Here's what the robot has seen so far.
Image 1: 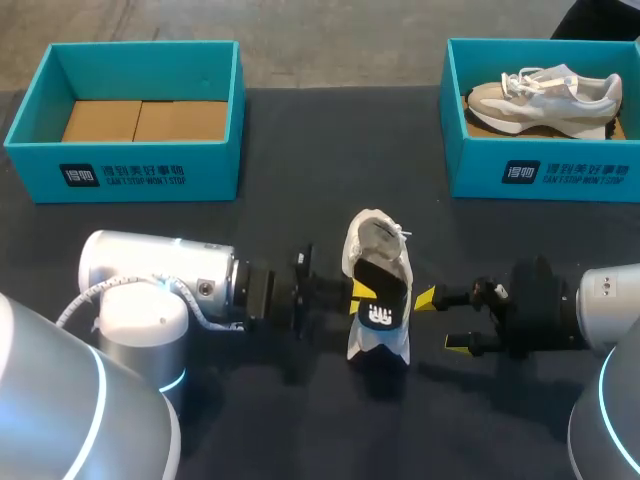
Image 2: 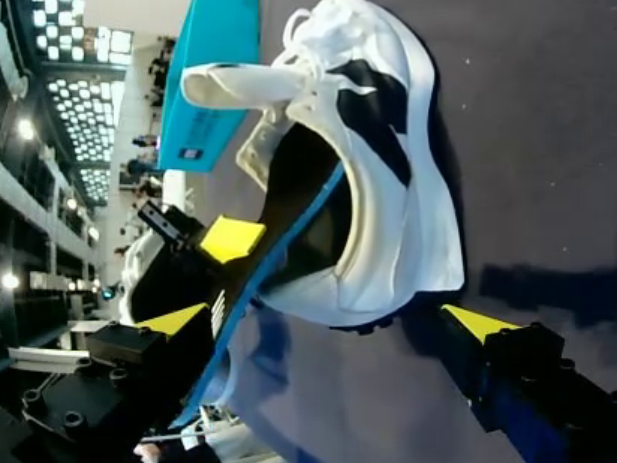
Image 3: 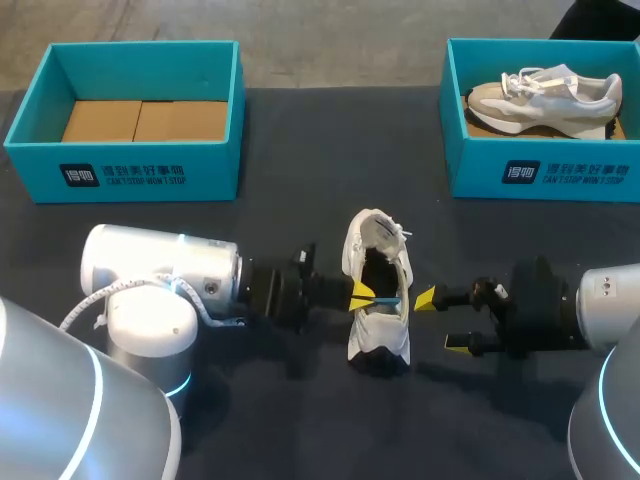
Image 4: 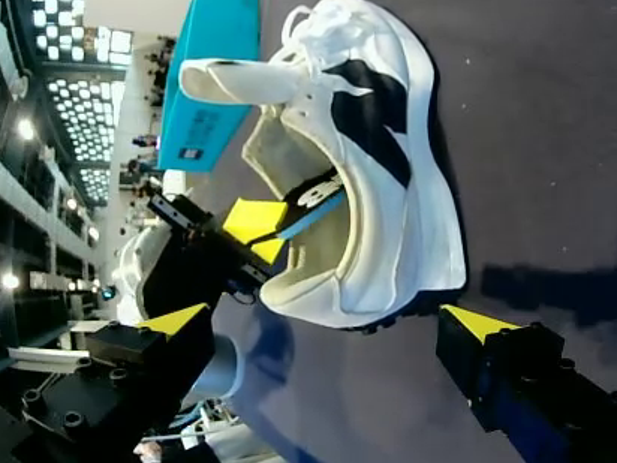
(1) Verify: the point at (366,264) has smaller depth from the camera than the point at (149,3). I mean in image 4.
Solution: yep
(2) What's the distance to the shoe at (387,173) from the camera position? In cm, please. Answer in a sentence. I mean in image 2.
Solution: Measured from the camera, the shoe at (387,173) is 17 centimetres away.
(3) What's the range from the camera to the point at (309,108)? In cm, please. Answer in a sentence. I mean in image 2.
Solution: The point at (309,108) appears at a camera distance of 16 centimetres.
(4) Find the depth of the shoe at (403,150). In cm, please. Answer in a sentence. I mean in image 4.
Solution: The shoe at (403,150) sits 19 centimetres from the camera.
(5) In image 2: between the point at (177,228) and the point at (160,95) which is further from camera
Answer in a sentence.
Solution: Given the point at (177,228) and the point at (160,95), the farther one from the lens is the point at (160,95).
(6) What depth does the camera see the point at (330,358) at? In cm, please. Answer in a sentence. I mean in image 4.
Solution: The point at (330,358) lies at roughly 33 centimetres from the camera.
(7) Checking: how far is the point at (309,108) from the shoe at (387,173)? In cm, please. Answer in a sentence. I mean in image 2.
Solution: The real-world distance between the point at (309,108) and the shoe at (387,173) is approximately 6 centimetres.
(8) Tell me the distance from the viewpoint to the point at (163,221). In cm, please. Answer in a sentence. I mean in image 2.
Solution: The point at (163,221) has a depth from the camera of 24 centimetres.
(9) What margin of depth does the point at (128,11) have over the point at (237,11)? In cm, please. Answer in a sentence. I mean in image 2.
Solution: The depth of the point at (128,11) exceeds that of the point at (237,11) by 359 centimetres.
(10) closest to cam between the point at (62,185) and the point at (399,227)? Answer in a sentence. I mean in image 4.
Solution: Comparing the point at (62,185) with the point at (399,227), the nearer to the camera is the point at (399,227).
